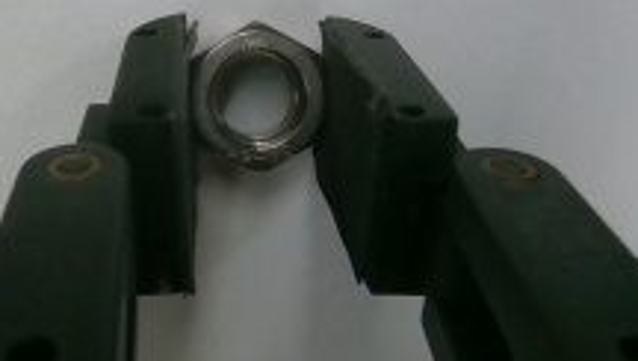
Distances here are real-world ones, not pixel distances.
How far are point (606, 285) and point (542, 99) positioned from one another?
2.35 inches

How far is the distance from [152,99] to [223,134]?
0.044 ft

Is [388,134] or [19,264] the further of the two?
[388,134]

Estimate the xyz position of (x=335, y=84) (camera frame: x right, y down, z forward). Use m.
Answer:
(0.002, -0.014, 0.096)

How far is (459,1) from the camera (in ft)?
0.381

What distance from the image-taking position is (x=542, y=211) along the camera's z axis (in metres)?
0.078

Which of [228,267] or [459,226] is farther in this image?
[228,267]

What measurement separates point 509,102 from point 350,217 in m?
0.044

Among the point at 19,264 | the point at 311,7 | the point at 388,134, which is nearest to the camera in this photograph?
the point at 19,264

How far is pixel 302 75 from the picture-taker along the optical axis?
9.4 cm

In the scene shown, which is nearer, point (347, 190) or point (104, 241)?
point (104, 241)

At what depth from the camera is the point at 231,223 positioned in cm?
11.3

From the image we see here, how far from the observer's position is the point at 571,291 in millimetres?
67

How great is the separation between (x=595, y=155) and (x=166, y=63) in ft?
0.265

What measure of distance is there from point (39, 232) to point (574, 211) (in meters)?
0.060

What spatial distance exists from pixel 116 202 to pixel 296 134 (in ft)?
0.107

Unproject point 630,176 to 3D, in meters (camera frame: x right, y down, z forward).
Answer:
(0.056, -0.001, 0.127)

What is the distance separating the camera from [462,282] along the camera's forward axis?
3.40 inches

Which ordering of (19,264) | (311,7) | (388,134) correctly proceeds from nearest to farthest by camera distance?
(19,264) → (388,134) → (311,7)

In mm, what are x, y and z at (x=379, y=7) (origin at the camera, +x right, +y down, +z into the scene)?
(10, -30, 113)

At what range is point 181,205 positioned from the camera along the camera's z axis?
8.3cm

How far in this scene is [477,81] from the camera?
0.119 m

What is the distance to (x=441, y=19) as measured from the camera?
0.116 meters
